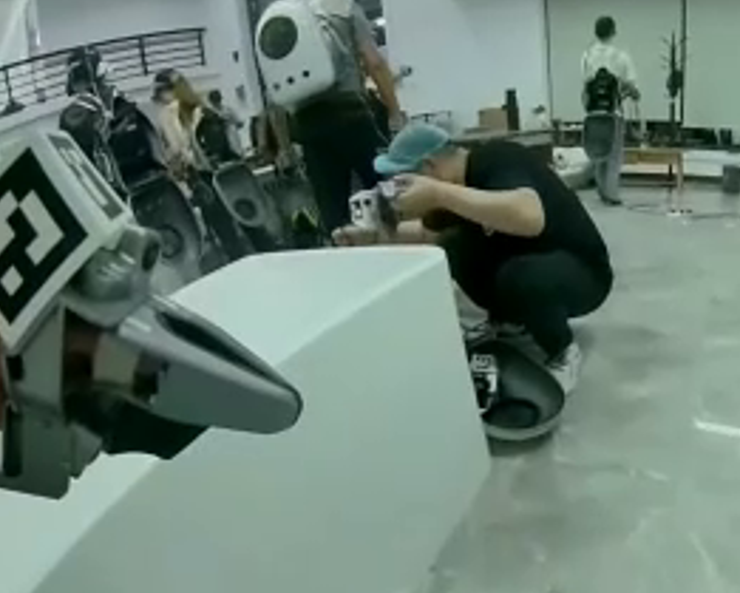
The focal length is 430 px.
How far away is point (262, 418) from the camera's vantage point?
224 mm

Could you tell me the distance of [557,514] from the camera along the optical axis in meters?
0.789

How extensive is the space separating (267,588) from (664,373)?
1.229 meters

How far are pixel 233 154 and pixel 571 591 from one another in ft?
10.608

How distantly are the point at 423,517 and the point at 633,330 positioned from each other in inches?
44.21

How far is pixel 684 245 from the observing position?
7.070 feet

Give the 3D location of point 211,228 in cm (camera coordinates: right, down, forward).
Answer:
(-105.9, -45.7, 313.6)

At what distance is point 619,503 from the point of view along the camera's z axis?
74.1 centimetres

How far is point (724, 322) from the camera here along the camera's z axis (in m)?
1.258

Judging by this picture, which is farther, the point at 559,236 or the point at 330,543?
the point at 559,236

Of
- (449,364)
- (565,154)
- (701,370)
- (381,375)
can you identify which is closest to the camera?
(381,375)

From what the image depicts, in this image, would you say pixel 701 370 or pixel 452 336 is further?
pixel 701 370

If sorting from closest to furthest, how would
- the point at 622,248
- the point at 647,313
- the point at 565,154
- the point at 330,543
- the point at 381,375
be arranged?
the point at 330,543 < the point at 381,375 < the point at 647,313 < the point at 622,248 < the point at 565,154

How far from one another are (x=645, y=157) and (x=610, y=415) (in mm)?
3895

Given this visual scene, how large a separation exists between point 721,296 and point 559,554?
1502 millimetres

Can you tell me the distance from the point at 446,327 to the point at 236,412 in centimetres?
67.5

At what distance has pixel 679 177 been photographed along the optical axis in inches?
146.63

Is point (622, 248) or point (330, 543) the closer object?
point (330, 543)

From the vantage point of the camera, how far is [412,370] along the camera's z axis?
2.555 feet

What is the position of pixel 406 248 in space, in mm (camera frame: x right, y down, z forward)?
(72, -98, 920)

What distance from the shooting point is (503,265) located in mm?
1138

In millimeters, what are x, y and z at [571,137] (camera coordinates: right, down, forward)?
(2132, -1958, 4625)

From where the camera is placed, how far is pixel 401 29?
5.317m
